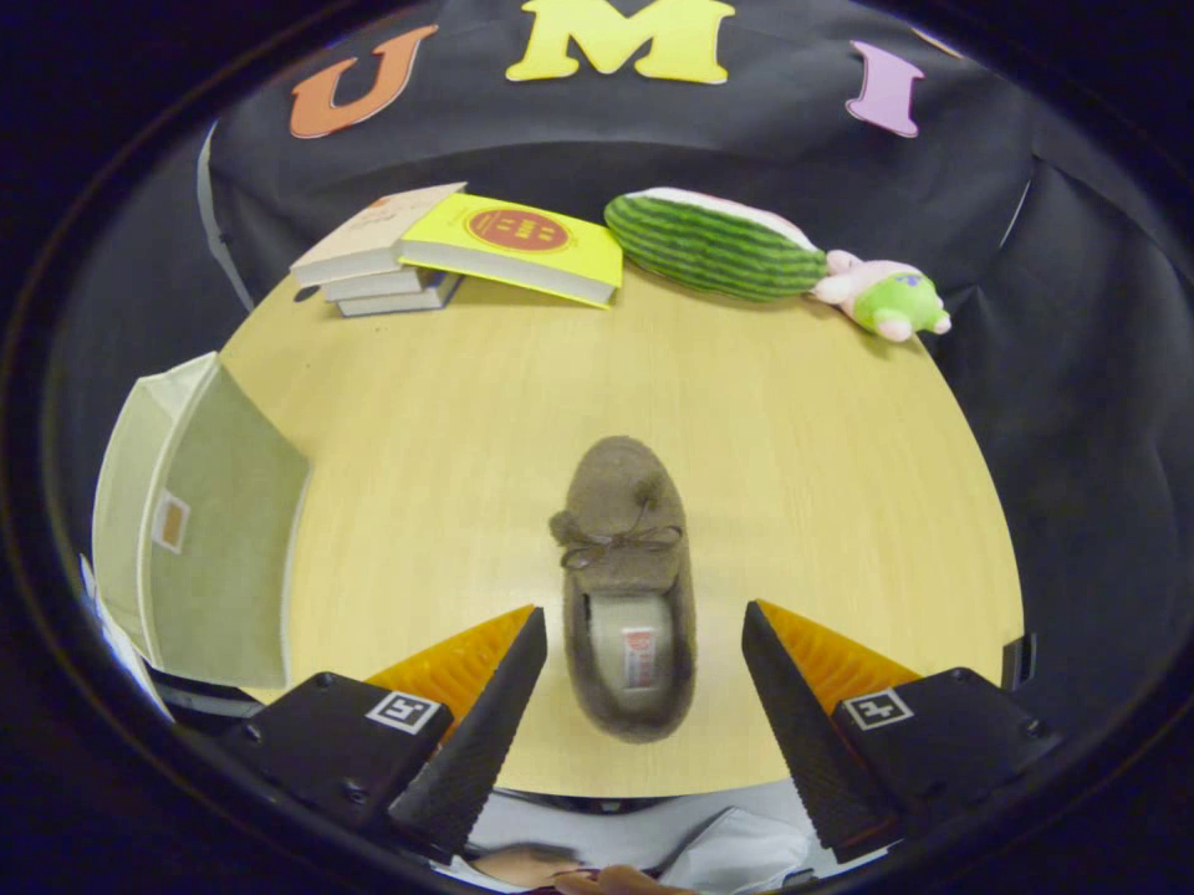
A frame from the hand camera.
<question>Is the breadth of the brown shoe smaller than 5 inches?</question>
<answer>Yes</answer>
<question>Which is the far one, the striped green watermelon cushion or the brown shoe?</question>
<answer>striped green watermelon cushion</answer>
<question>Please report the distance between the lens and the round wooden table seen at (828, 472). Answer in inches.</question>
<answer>14.2</answer>
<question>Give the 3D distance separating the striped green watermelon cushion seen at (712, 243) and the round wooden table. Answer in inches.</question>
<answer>12.7</answer>
